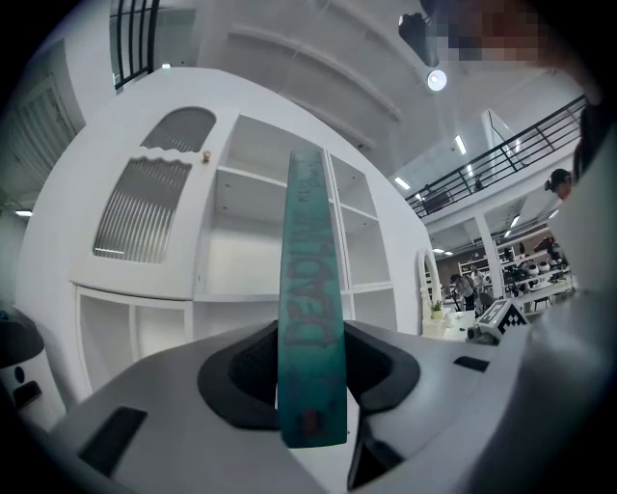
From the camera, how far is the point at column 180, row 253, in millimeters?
around 221 mm

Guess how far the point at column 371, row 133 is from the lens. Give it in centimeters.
around 310.5 cm

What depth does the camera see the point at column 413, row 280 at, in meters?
around 1.187 m

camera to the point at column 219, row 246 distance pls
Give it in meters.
around 0.487 m

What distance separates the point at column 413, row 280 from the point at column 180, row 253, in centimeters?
around 158.5 cm

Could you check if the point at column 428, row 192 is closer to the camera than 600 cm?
yes

